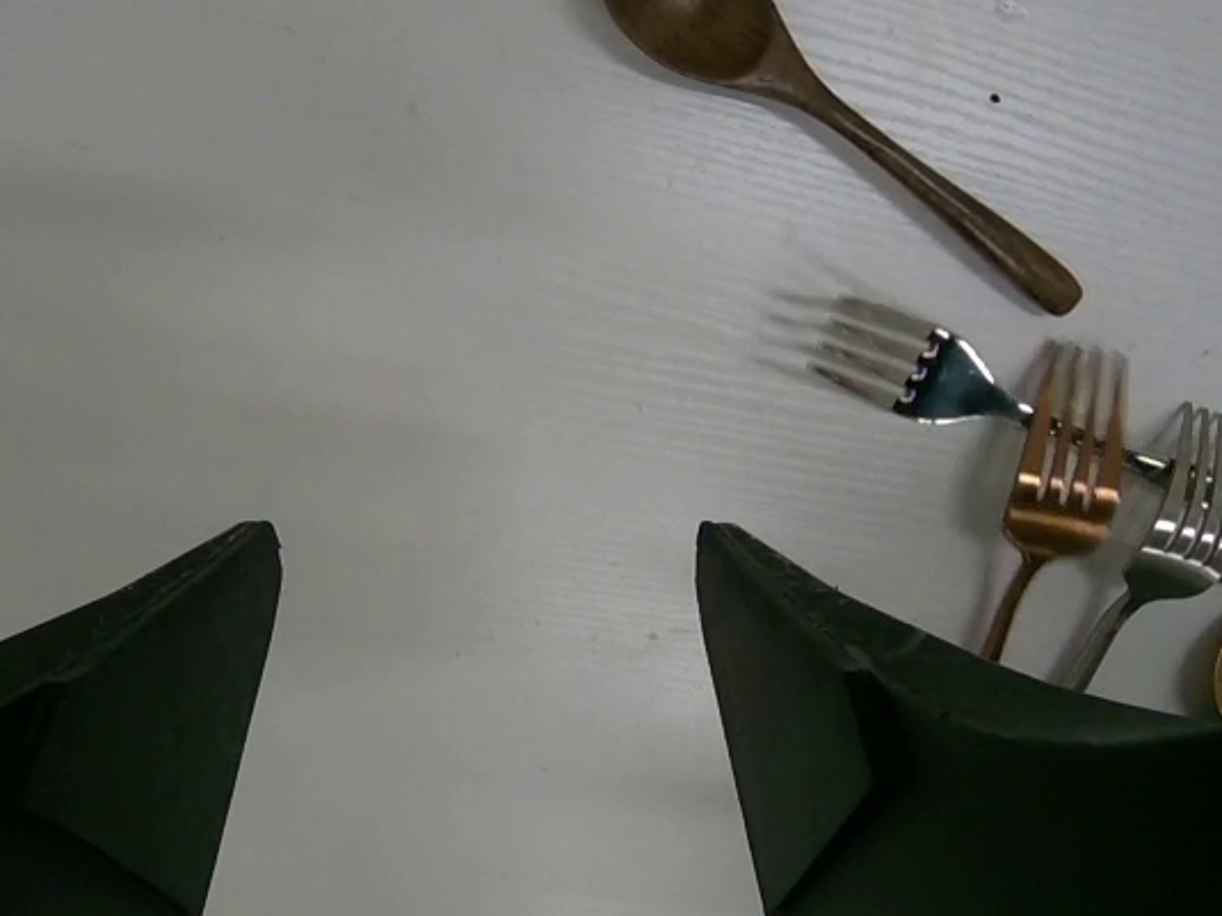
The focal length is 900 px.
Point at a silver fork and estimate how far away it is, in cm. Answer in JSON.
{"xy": [898, 362], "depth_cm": 24.9}
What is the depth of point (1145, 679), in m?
0.283
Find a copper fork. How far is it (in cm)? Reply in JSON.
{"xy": [1060, 510], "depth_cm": 24.9}
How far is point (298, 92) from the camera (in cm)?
22.3
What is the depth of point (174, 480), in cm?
24.8
